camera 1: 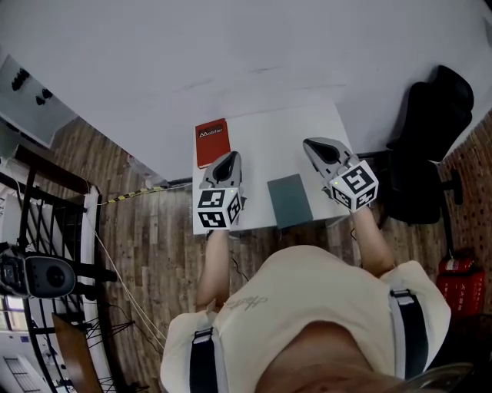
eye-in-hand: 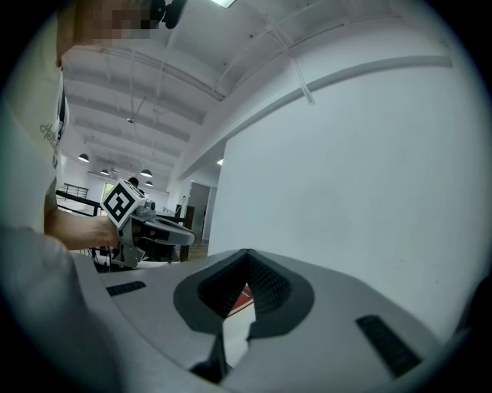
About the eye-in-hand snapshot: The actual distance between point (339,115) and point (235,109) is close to 1291 millimetres.
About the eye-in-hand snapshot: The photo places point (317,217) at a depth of 470 millimetres.
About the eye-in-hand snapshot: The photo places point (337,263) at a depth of 354 millimetres.
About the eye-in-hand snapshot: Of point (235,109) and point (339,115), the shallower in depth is point (339,115).
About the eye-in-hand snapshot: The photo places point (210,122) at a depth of 2054 millimetres.
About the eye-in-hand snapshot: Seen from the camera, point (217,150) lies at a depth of 1633 millimetres.
